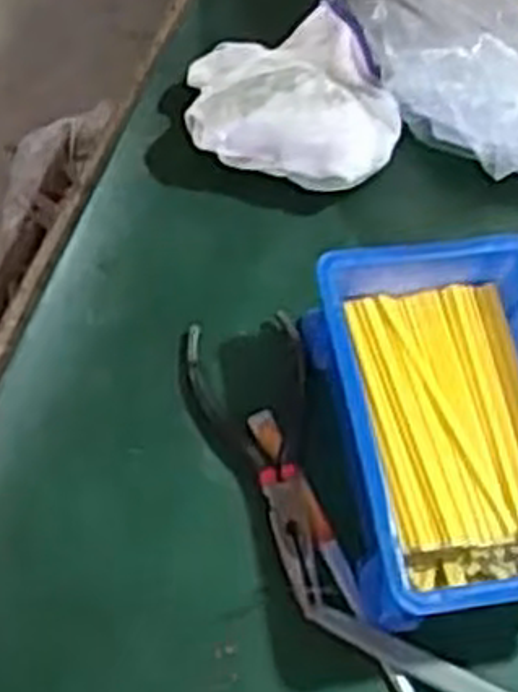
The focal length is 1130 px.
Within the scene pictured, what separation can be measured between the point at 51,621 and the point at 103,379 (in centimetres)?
10.5

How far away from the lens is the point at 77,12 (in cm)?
160.9

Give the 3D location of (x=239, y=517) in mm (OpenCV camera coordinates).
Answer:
(-9, 69, 481)

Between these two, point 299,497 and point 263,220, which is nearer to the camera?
point 299,497

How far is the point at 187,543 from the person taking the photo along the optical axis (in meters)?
0.472

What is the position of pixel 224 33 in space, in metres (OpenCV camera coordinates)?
(-0.017, -0.162, 0.571)

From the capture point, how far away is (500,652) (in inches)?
18.93

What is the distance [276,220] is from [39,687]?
0.780 feet

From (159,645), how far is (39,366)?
0.130 metres

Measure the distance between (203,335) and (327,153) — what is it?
10.4cm

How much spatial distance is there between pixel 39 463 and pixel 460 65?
273mm

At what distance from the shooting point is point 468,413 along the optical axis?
0.502 metres

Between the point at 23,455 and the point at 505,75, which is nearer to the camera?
the point at 23,455

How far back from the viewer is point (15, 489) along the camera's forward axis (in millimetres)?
474

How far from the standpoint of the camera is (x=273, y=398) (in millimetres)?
509

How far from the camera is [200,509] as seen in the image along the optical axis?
48.0 centimetres

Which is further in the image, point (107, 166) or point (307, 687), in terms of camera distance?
point (107, 166)

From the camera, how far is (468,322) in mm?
510

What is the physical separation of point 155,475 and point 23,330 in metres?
0.091

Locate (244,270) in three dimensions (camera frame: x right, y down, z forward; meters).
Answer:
(-0.007, -0.036, 0.536)

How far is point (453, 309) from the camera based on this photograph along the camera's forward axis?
51.2 cm
